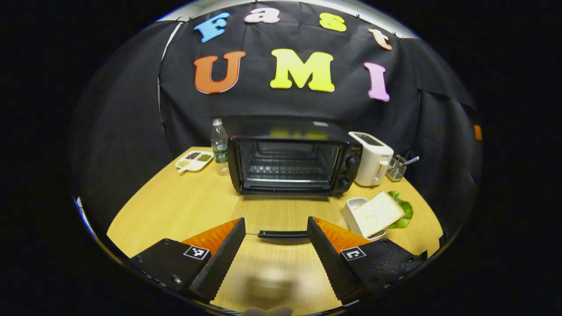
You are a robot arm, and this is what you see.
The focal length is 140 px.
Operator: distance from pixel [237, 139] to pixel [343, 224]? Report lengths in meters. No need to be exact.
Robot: About 0.34 metres
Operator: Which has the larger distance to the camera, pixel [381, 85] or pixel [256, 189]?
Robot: Pixel [381, 85]
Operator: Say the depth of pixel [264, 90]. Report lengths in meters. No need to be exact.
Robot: About 0.59 metres
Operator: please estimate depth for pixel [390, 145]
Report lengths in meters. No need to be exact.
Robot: About 0.66 metres
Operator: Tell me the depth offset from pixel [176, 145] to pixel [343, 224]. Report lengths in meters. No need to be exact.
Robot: About -0.41 metres
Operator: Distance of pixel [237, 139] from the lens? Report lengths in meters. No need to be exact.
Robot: About 0.30 metres
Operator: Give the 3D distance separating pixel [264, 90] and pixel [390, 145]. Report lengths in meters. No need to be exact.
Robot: About 0.81 metres
